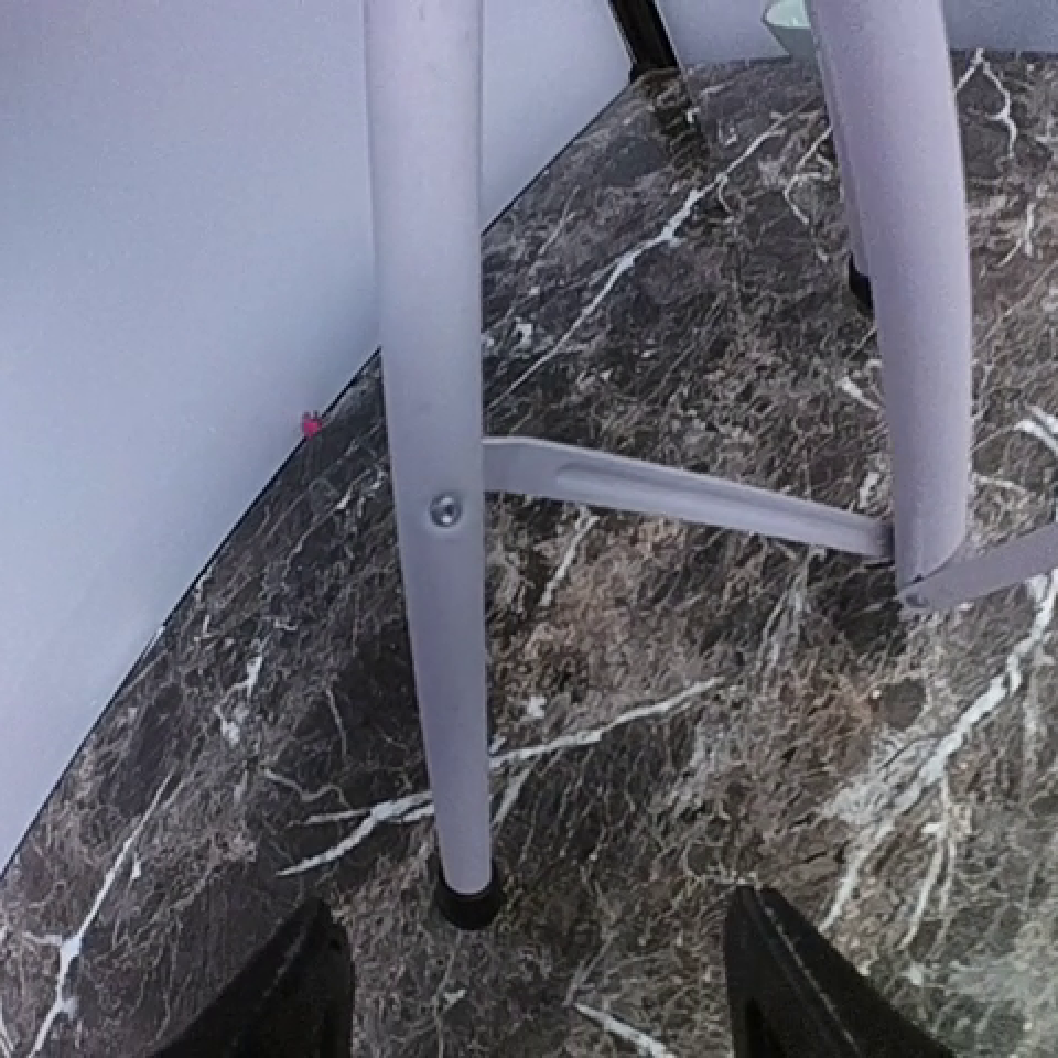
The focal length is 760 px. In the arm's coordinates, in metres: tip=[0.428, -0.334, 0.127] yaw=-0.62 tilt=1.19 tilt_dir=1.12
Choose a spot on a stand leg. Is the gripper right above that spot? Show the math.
Stand leg: at (422, 45)
Where the gripper would land: (709, 1001)
Offset right in the picture ~ 0.024 m (measured parallel to the ground, though from here the point appears left of the landing spot)
Offset up in the picture ~ 0.064 m
Picture right, in the arm's axes = (cos(yaw), sin(yaw)) = (cos(-0.62), sin(-0.62)) = (0.814, -0.581)
Picture up, in the arm's axes = (-sin(yaw), cos(yaw)) = (0.581, 0.814)
Move = offset right * picture right + offset up * picture up = 0.024 * (0.814, -0.581) + 0.064 * (0.581, 0.814) = (0.057, 0.038) m
New position = tip + move = (0.428, -0.334) + (0.057, 0.038) = (0.485, -0.296) m
Length of the move = sqrt(0.057**2 + 0.038**2) = 0.069 m
Lined up (within 0.02 m)? 0.069 >= 0.02, so no
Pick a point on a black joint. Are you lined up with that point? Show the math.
Black joint: at (470, 913)
Where the gripper would land: (709, 1001)
Offset right in the picture ~ -0.068 m
Offset up in the picture ~ 0.032 m
Picture right, in the arm's axes = (cos(yaw), sin(yaw)) = (cos(-0.62), sin(-0.62)) = (0.814, -0.581)
Picture up, in the arm's axes = (-sin(yaw), cos(yaw)) = (0.581, 0.814)
Move = offset right * picture right + offset up * picture up = -0.068 * (0.814, -0.581) + 0.032 * (0.581, 0.814) = (-0.037, 0.066) m
New position = tip + move = (0.428, -0.334) + (-0.037, 0.066) = (0.391, -0.268) m
Length of the move = sqrt((-0.037)**2 + 0.066**2) = 0.076 m
Lined up (within 0.02 m)? 0.076 >= 0.02, so no
